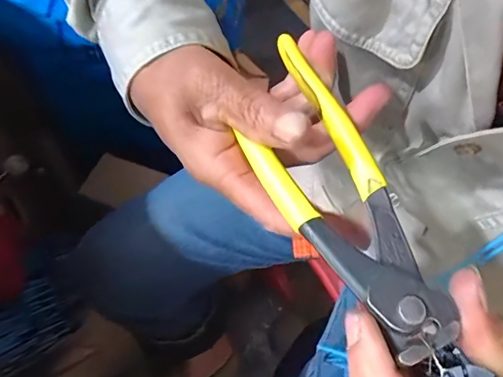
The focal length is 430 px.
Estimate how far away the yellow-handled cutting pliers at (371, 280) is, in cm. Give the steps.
Edge pixels: (278, 39), (457, 340)
Real size across the line of sight ~ 15.4 cm
Size in the image = sqrt((457 - 278)**2 + (340 - 39)**2) = 350 px
Distance from the camera = focal length * real size / size in the image = 430 * 15.4 / 350 = 18.9 cm
